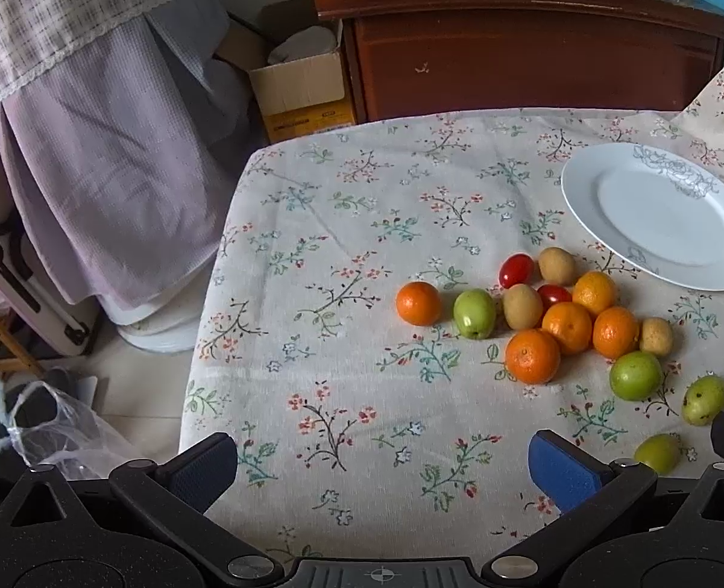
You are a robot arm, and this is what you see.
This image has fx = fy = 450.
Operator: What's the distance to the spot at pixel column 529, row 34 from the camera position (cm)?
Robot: About 38.8 cm.
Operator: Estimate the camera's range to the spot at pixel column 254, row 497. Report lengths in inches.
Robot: About 9.0 in.
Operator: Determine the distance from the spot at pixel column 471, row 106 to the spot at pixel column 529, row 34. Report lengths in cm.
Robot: About 10.8 cm.
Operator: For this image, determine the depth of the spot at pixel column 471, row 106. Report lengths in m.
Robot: About 0.460 m.
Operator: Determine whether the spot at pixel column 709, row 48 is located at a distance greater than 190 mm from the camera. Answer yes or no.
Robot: Yes.
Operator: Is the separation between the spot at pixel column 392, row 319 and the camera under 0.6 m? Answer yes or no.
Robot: Yes.
